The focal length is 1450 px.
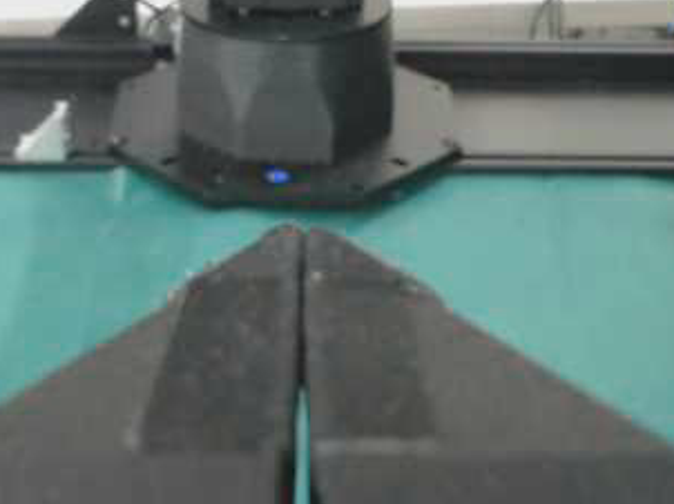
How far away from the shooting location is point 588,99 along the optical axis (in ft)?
3.03

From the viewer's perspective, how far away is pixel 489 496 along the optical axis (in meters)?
0.09

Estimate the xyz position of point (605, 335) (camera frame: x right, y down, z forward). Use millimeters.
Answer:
(127, 39, 690)

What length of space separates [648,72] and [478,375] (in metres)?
0.88

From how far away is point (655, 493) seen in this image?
91 millimetres

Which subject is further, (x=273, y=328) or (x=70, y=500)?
(x=273, y=328)

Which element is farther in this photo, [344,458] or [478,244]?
[478,244]

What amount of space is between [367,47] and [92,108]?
0.660 feet

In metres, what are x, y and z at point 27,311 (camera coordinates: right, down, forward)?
(-0.147, 0.028, 0.686)

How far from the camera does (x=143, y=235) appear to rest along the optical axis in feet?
2.46

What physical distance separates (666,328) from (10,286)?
1.039ft

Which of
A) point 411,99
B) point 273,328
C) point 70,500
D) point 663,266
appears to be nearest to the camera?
point 70,500

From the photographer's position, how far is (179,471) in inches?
3.67

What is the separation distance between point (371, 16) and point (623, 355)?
231mm

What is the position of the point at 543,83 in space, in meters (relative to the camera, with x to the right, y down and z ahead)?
(0.134, -0.109, 0.943)

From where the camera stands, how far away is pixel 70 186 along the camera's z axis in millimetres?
793

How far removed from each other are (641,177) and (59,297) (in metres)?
0.34

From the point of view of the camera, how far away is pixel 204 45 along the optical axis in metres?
0.77

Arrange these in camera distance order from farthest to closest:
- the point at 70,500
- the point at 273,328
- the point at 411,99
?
1. the point at 411,99
2. the point at 273,328
3. the point at 70,500

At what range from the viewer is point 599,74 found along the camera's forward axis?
0.95 m

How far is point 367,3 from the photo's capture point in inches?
31.19

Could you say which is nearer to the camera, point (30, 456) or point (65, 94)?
point (30, 456)

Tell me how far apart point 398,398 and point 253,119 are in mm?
679
